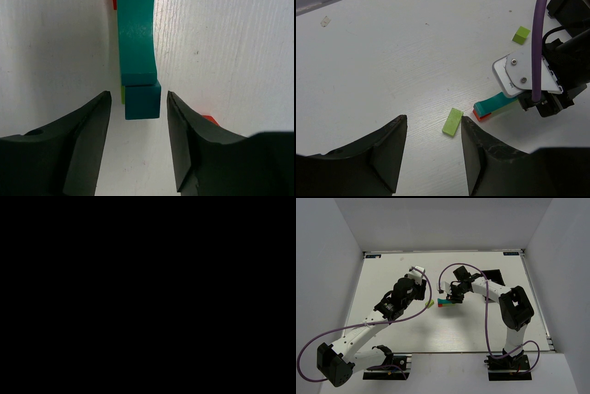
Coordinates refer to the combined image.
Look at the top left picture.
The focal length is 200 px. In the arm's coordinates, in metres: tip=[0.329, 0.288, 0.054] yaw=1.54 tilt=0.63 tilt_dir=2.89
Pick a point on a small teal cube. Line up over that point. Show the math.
Small teal cube: pixel (143, 99)
Spot straight below the gripper: (138, 96)
Error right in the picture ≈ 0.002 m
Error up in the picture ≈ 0.001 m
Picture right, in the arm's axes = (cos(yaw), sin(yaw)) = (cos(1.54), sin(1.54)) = (0.031, 1.000)
Picture up, in the arm's axes = (-sin(yaw), cos(yaw)) = (-1.000, 0.031)
Move = error right × picture right + error up × picture up = 0.002 × (0.031, 1.000) + 0.001 × (-1.000, 0.031) = (-0.001, 0.002) m
Target = tip + move = (0.329, 0.288) + (-0.001, 0.002) = (0.328, 0.290) m
Length of the move = √((-0.001)² + 0.002²) = 0.002 m
Lined up before the move (within 0.02 m)? 0.002 < 0.02, so yes
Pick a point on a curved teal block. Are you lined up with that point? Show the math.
Curved teal block: pixel (136, 24)
Spot straight below the gripper: (138, 96)
Error right in the picture ≈ -0.002 m
Error up in the picture ≈ 0.052 m
Picture right, in the arm's axes = (cos(yaw), sin(yaw)) = (cos(1.54), sin(1.54)) = (0.031, 1.000)
Picture up, in the arm's axes = (-sin(yaw), cos(yaw)) = (-1.000, 0.031)
Move = error right × picture right + error up × picture up = -0.002 × (0.031, 1.000) + 0.052 × (-1.000, 0.031) = (-0.052, 0.000) m
Target = tip + move = (0.329, 0.288) + (-0.052, 0.000) = (0.277, 0.288) m
Length of the move = √((-0.052)² + 0.000²) = 0.052 m
Lined up (within 0.02 m)? 0.052 ≥ 0.02, so no
